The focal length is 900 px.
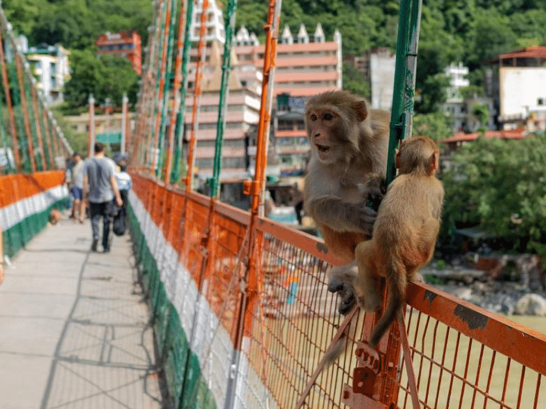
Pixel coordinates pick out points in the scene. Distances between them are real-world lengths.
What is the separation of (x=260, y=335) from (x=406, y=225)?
1674 mm

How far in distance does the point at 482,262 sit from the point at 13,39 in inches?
1983

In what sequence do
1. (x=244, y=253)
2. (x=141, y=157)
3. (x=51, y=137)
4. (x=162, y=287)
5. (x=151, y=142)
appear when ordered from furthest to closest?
1. (x=51, y=137)
2. (x=141, y=157)
3. (x=151, y=142)
4. (x=162, y=287)
5. (x=244, y=253)

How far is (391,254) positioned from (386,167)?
30.4 inches

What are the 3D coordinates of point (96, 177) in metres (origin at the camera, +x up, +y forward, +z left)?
(0.44, 14.35, 2.85)

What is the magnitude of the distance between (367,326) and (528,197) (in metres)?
62.8

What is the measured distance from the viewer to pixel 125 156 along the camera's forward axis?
28876mm

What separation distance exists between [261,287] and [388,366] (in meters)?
1.65

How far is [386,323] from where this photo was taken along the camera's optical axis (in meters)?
2.44

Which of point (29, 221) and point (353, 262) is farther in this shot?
point (29, 221)

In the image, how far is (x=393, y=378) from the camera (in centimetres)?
246

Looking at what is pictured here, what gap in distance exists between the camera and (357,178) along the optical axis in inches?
141

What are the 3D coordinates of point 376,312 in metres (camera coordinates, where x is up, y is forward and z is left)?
(-0.32, 2.65, -0.30)

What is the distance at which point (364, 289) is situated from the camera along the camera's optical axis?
2654mm

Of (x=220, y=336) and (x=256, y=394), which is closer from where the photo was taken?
(x=256, y=394)

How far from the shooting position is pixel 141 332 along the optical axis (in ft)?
28.4

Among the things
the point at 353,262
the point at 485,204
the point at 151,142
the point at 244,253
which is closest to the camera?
the point at 353,262

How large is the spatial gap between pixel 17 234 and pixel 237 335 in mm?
11364

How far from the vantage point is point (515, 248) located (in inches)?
2717

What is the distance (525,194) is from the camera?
63076mm

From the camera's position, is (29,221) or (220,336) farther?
(29,221)

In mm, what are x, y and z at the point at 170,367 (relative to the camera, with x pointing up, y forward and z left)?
(-1242, 6782, 778)

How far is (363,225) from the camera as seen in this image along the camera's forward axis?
3.01m
